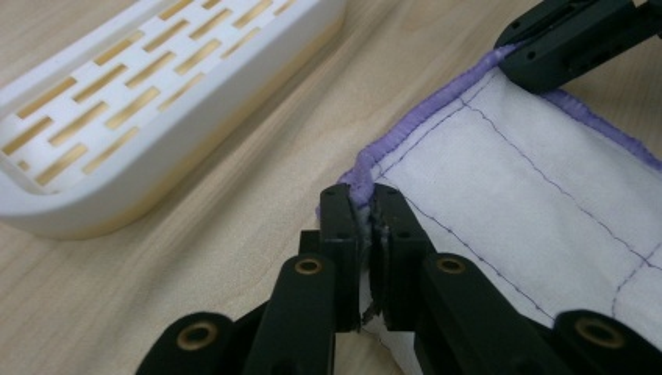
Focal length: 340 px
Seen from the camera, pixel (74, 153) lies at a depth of 112 mm.
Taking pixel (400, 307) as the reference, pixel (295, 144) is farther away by 60 mm.
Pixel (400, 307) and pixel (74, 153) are 114 mm apart.
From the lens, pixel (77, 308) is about 105 mm away.
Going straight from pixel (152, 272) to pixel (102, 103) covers 64 mm.
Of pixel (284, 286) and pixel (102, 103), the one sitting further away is pixel (102, 103).
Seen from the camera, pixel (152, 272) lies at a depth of 110 mm.
